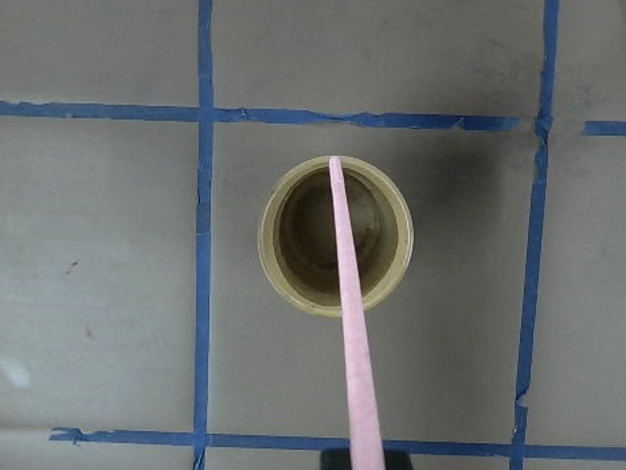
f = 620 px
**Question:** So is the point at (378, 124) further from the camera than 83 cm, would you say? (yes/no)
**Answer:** no

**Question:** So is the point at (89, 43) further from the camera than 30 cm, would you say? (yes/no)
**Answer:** yes

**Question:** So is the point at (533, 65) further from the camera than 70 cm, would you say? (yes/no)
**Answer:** no

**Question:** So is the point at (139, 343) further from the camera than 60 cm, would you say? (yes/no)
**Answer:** no

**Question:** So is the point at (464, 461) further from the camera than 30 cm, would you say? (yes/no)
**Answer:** yes

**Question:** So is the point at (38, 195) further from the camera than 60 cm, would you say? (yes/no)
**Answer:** no

